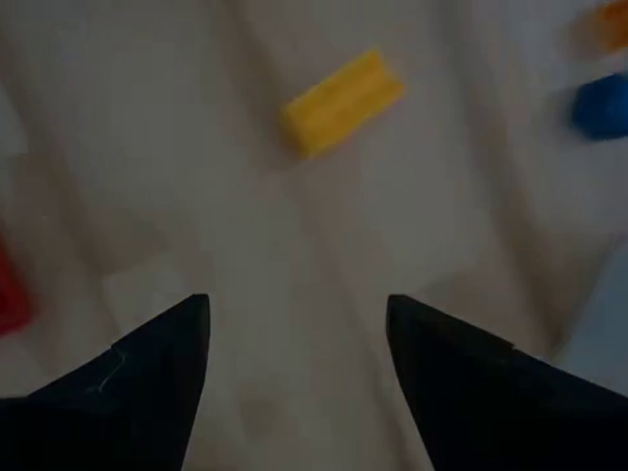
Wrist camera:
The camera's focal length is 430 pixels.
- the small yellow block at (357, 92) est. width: 3cm
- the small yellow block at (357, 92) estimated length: 7cm
